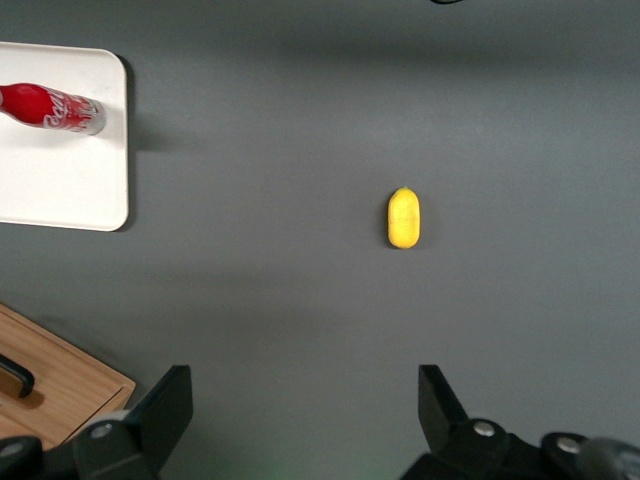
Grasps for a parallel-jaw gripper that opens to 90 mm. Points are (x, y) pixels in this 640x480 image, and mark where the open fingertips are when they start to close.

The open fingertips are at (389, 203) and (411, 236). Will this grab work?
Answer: No

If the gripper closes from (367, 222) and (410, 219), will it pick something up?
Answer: No

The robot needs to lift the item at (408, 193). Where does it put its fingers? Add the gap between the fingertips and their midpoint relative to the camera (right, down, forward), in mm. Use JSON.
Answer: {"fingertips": [[379, 218], [422, 216]], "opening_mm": 63, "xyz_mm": [113, -34, 570]}

